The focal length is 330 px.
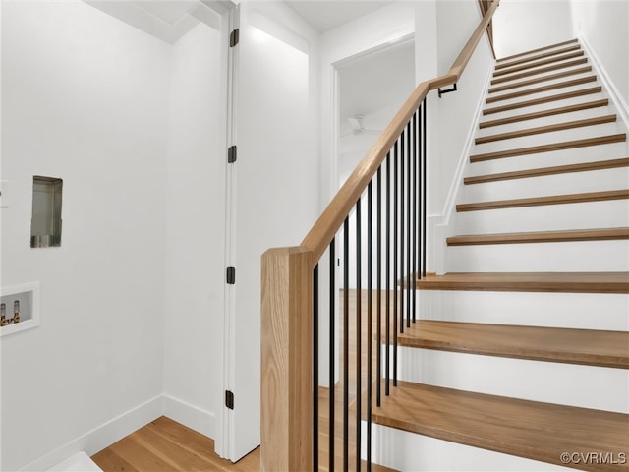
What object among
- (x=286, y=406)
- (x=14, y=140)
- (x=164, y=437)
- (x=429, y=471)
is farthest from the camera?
(x=164, y=437)

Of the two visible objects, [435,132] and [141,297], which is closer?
[435,132]

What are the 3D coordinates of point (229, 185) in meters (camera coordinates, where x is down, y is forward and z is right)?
(-0.29, 1.91, -0.49)

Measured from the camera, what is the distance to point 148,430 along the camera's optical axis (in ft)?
7.01

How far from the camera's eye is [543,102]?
274 centimetres

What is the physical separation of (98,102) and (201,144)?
63cm

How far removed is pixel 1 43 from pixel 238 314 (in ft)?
5.82

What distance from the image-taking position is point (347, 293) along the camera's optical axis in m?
0.91

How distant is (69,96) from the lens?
1.88 meters

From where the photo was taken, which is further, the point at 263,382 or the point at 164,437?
the point at 164,437

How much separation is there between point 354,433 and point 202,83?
2.40 meters

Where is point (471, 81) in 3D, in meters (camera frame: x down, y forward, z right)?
(-1.22, 2.63, 1.24)

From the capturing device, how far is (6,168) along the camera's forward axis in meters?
1.62

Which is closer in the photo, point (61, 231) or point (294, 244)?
point (61, 231)

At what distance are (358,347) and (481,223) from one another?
1.40 meters

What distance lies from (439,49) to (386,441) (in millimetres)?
1926

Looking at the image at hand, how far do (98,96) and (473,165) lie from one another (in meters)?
2.49

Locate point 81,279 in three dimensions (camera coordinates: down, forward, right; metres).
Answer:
(0.25, 1.94, -1.36)

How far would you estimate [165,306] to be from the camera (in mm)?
2400

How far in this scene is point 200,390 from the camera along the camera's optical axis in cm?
214

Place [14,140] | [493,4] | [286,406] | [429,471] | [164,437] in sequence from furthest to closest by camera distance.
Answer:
[493,4], [164,437], [14,140], [429,471], [286,406]

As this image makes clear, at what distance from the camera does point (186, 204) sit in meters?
2.32

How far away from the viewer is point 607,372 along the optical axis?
3.45 feet
